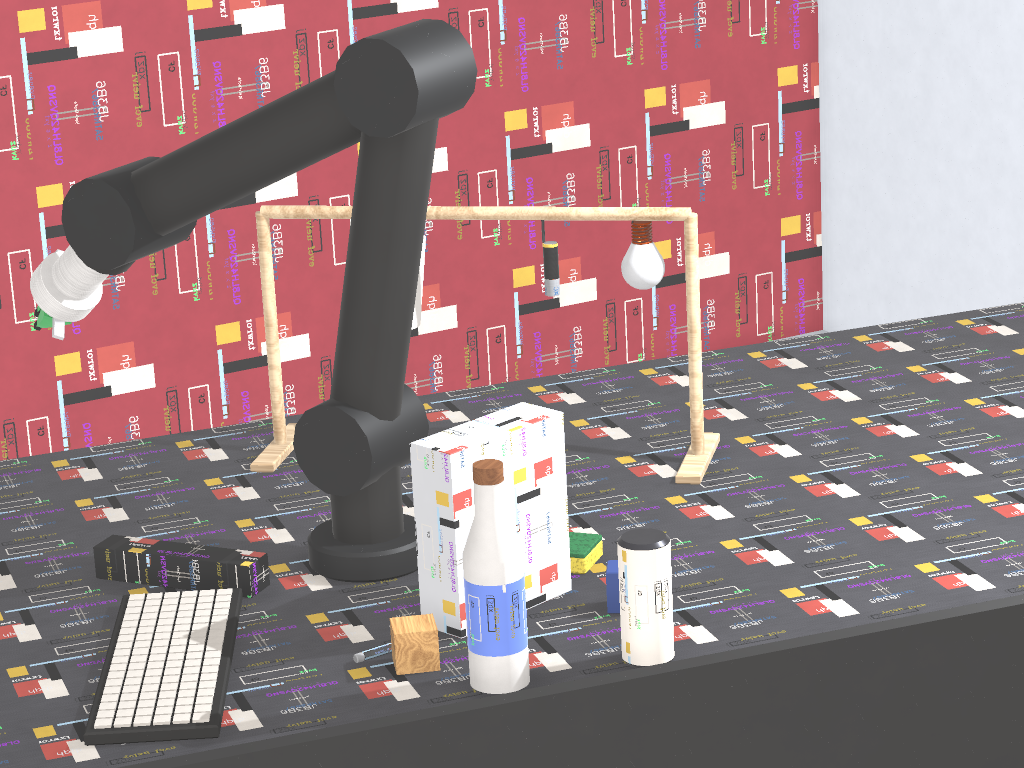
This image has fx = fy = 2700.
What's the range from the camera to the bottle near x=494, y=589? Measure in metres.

2.64 m.

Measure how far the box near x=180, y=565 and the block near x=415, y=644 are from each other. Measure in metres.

0.37 m.

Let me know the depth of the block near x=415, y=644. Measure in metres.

2.72 m.

